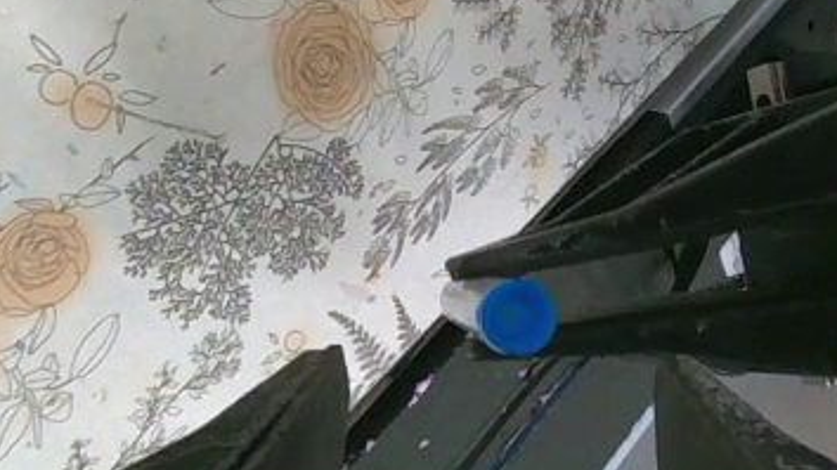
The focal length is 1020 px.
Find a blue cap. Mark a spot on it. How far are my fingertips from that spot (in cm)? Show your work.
Where the fingertips would meet: at (495, 373), depth ≈ 14.9 cm
Blue cap: at (516, 310), depth ≈ 17.3 cm
Forward = object depth − fingertip depth = 17.3 − 14.9 = 2.4 cm
Right of the fingertips ≈ 0.3 cm
Down from the fingertips ≈ -0.8 cm
Straight-line distance = √(forward² + right² + down²) = √(2.4² + 0.3² + (-0.8)²) = 2.5 cm
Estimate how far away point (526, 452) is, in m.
0.43
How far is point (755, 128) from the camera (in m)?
0.23
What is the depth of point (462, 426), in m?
0.40
